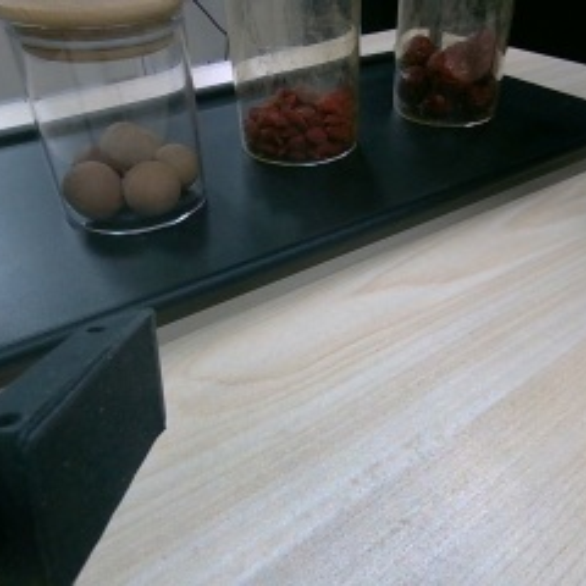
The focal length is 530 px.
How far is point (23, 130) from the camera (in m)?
0.300
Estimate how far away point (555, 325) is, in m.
0.191
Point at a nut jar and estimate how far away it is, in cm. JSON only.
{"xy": [120, 135], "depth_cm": 19.9}
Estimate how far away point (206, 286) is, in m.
0.188
